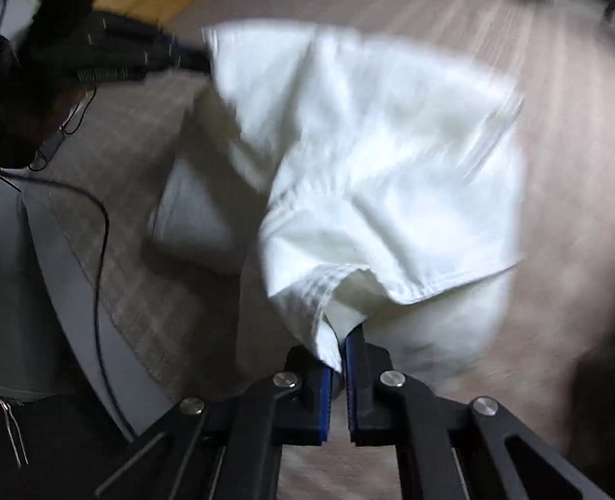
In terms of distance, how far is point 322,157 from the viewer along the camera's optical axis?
149 mm

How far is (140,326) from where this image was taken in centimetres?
25.3

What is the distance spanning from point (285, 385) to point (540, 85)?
34.3 centimetres

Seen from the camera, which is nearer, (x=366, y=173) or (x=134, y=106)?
(x=366, y=173)

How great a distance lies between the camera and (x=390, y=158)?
0.511ft

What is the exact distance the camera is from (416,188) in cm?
15.0

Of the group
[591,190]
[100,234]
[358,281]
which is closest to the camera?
[358,281]

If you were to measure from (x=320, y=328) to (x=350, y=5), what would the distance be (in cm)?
44.9

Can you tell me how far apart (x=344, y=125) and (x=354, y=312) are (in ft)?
0.339

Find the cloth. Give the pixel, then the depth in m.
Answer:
(378, 149), 0.157 m

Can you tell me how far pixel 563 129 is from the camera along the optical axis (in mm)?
188

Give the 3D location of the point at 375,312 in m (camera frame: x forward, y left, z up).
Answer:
(0.120, -0.027, -0.026)

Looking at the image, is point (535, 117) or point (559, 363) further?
point (535, 117)

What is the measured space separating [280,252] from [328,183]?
46 mm

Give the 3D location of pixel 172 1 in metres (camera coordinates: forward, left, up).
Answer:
(0.475, 0.339, 0.568)

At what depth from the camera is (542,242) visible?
172 mm

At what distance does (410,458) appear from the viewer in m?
0.051

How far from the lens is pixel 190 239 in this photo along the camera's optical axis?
0.204m
